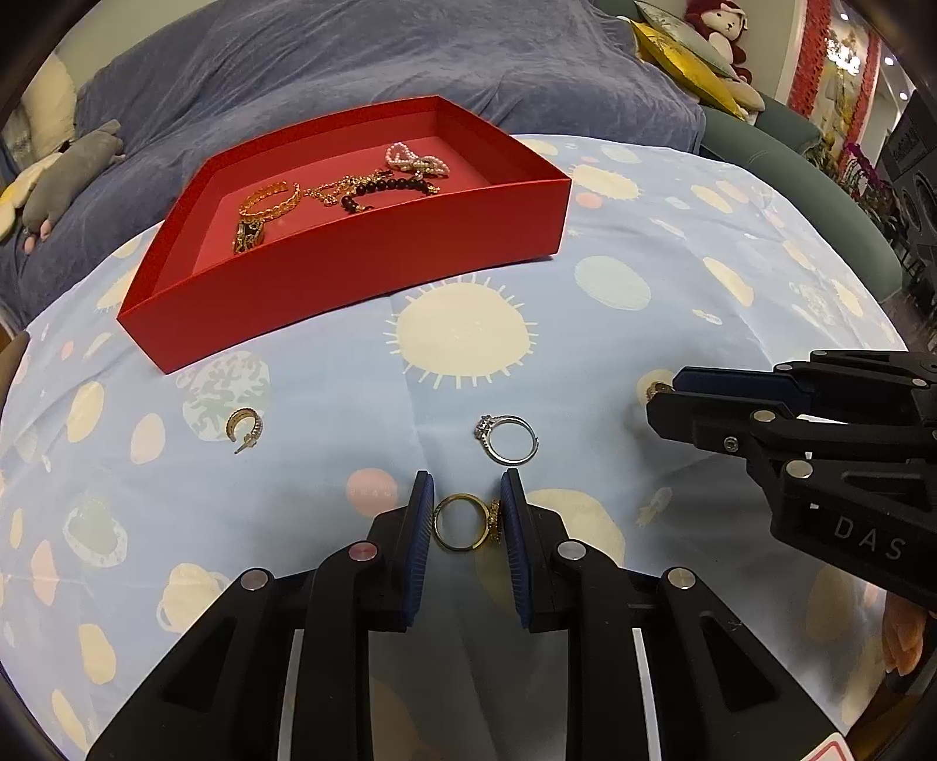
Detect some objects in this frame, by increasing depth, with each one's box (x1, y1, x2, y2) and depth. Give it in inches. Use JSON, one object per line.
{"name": "red box", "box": [118, 96, 571, 373], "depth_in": 4.9}
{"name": "silver ring", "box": [474, 415, 539, 467], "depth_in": 5.5}
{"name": "black bead bracelet", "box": [341, 177, 439, 214], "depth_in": 8.8}
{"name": "pearl bracelet", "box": [385, 142, 450, 177], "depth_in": 10.3}

